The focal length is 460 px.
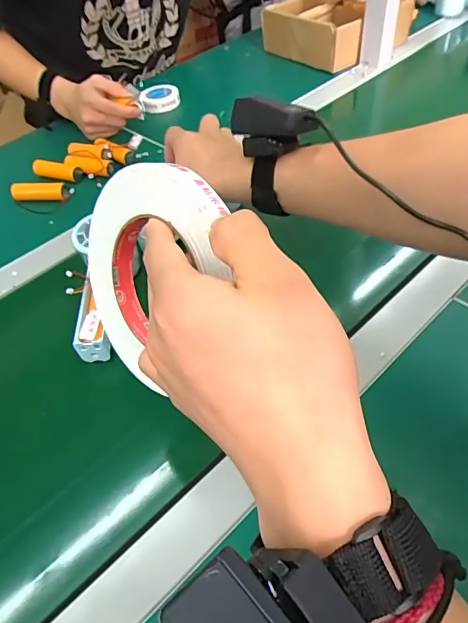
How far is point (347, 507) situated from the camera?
0.506 feet

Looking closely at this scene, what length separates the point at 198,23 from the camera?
54.88 inches

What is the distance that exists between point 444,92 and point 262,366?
5.668ft

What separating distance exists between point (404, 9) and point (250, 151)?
65.0 centimetres

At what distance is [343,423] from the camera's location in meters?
0.16

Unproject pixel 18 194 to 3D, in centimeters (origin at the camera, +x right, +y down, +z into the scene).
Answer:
(-28.3, -15.4, 60.8)

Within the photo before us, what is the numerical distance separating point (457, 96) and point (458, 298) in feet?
4.78

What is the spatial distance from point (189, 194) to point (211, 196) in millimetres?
11

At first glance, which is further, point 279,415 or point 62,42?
point 62,42

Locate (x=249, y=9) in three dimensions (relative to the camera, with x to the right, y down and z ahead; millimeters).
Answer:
(37, -737, 1127)

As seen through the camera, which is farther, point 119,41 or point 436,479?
point 119,41

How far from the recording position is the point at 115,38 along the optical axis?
781 millimetres

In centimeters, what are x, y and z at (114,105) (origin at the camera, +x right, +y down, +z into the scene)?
(-16.9, -29.1, 65.1)

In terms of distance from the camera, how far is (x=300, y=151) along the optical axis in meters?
0.36

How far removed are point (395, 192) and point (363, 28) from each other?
0.59m

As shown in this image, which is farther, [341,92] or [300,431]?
[341,92]

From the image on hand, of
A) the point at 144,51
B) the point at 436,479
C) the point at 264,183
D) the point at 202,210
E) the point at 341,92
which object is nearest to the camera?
the point at 202,210

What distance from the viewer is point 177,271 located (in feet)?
0.62

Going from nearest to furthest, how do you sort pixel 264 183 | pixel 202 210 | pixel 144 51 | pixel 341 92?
pixel 202 210 < pixel 264 183 < pixel 341 92 < pixel 144 51

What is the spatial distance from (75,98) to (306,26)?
40.9 cm

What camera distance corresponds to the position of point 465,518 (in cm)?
32.0

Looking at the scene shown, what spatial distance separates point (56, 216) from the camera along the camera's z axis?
575 mm

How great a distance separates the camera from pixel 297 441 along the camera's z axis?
161mm
